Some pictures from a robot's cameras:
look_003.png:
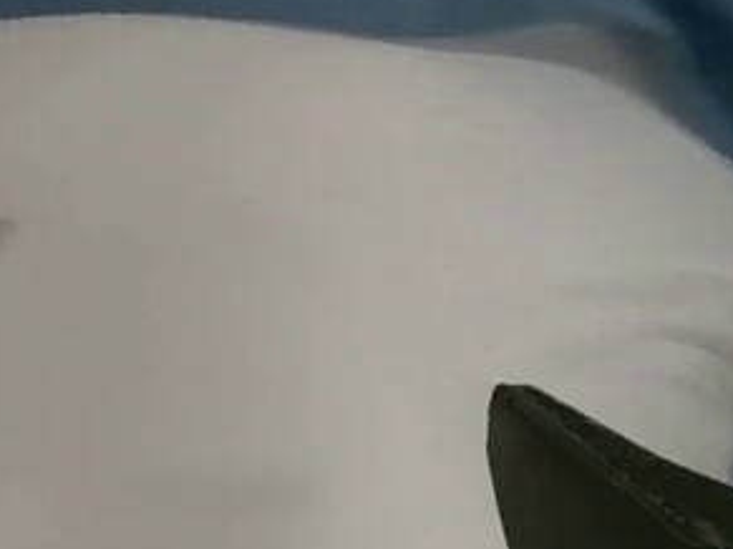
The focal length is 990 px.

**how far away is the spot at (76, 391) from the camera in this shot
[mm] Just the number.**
217

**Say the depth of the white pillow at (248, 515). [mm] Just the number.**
215

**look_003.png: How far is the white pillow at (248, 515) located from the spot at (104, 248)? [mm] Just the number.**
69

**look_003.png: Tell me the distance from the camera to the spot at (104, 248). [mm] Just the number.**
224

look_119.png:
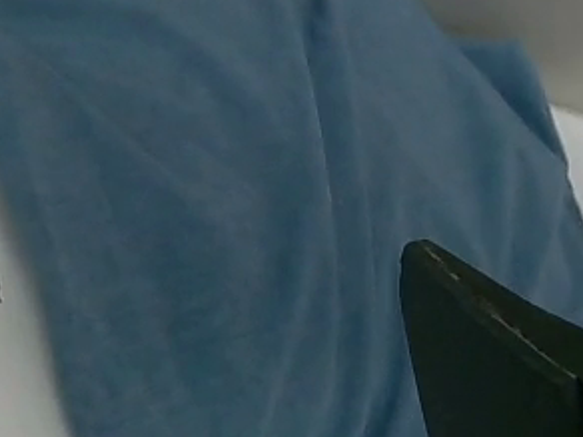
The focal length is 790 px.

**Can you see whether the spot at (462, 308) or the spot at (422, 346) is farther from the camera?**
spot at (422, 346)

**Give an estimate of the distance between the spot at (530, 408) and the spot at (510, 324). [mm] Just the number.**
15

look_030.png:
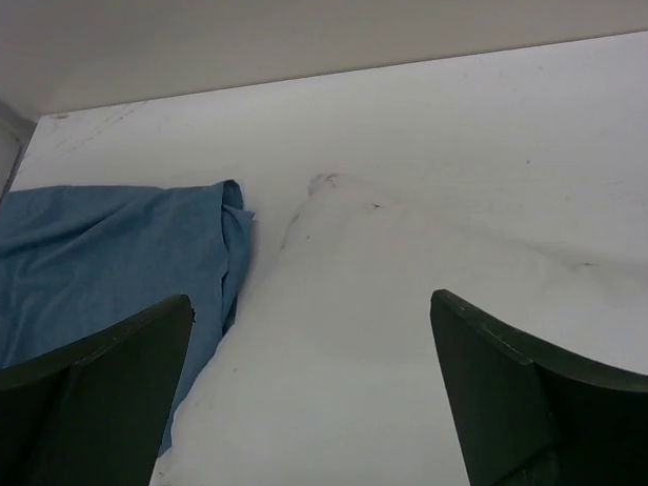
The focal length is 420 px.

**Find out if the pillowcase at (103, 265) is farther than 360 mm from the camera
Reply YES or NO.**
YES

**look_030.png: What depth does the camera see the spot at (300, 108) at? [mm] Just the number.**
599

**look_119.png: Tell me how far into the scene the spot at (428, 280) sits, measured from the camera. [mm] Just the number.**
134

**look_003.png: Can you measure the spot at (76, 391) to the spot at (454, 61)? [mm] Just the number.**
124

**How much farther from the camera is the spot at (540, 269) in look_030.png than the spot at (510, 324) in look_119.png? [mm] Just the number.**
180

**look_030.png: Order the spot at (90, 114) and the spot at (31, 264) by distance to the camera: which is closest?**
spot at (31, 264)

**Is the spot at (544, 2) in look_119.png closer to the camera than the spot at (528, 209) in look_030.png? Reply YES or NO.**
NO

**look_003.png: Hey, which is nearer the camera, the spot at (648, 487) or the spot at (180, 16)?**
spot at (648, 487)

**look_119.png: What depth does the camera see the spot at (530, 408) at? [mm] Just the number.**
92

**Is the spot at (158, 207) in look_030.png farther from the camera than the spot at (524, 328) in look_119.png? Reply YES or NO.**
YES

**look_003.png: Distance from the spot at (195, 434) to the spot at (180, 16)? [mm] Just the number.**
104

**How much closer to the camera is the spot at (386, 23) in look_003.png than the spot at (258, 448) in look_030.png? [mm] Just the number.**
39

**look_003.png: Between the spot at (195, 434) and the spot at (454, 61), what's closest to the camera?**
spot at (195, 434)

